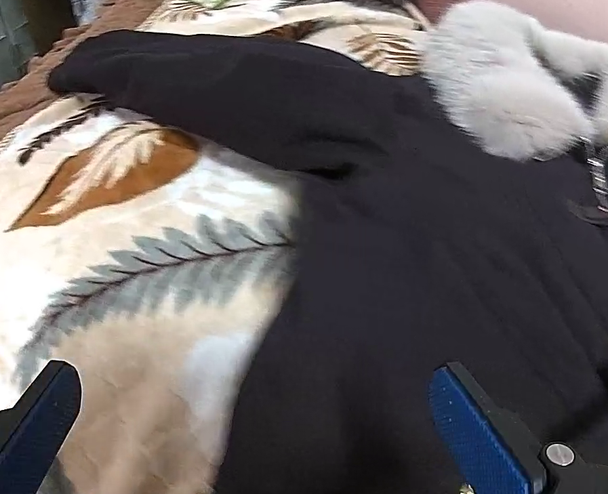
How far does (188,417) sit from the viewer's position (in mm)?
190

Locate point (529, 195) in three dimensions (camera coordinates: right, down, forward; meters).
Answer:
(0.179, -0.040, 0.293)

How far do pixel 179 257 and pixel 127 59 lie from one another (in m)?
0.209

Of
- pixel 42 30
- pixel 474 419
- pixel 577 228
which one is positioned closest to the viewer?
pixel 474 419

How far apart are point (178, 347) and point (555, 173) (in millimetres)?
332

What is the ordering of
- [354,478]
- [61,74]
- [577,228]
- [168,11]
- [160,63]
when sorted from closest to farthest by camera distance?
[354,478], [577,228], [160,63], [61,74], [168,11]

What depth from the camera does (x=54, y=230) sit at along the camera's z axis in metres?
0.263

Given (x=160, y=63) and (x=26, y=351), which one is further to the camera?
(x=160, y=63)

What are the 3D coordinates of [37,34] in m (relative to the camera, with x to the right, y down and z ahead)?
(-0.635, -0.528, 0.769)

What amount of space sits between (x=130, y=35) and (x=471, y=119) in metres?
0.344

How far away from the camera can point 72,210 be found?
10.77 inches

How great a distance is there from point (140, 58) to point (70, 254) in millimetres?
189

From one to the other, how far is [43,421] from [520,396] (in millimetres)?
187

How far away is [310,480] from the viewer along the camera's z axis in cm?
14.2

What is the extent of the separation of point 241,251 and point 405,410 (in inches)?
5.62

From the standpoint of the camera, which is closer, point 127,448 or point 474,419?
point 474,419

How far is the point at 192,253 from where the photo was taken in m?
0.253

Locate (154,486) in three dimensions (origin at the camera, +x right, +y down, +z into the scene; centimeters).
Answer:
(-6.9, 11.6, 16.7)

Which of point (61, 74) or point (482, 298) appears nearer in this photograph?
point (482, 298)

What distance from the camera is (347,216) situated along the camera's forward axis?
0.733 feet

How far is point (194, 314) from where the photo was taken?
0.227 meters

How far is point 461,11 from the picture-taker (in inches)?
15.40

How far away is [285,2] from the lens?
1.829 ft
